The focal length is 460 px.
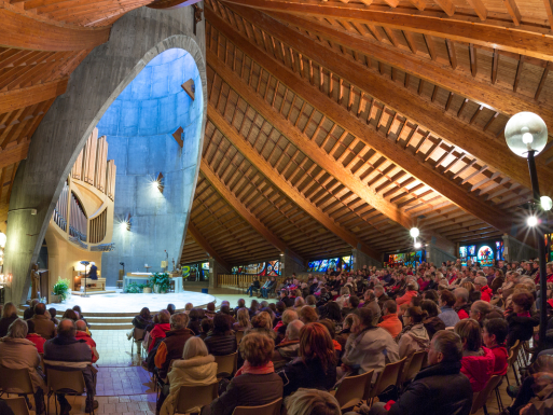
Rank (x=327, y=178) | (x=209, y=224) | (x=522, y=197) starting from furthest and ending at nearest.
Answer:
(x=209, y=224) > (x=327, y=178) > (x=522, y=197)

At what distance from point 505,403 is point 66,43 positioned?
24.0ft

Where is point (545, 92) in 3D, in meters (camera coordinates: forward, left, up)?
(8.04, -4.28, 1.85)

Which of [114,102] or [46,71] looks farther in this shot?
[114,102]

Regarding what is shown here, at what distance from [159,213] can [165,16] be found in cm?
966

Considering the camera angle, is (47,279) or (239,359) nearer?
(239,359)

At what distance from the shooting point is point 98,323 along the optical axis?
32.2ft

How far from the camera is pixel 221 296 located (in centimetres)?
2055

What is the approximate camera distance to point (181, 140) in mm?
19182

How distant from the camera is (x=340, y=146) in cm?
1460

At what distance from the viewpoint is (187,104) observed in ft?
61.9

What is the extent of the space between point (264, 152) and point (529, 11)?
11.9 meters

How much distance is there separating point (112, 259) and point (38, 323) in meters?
13.8

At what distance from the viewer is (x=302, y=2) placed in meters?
7.85

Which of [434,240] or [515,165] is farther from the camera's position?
[434,240]

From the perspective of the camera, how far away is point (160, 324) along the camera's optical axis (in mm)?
5102

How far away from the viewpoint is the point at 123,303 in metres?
11.8

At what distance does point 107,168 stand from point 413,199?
10.9 meters

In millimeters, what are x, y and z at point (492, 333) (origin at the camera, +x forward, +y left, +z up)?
(3609, -1576, -936)

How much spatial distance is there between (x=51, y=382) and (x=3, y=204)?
860cm

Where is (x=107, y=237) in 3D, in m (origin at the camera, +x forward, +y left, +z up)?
(16.39, 6.23, -1.11)

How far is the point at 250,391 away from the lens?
2.96 meters

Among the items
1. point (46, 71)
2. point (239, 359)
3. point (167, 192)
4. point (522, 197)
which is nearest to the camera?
point (239, 359)
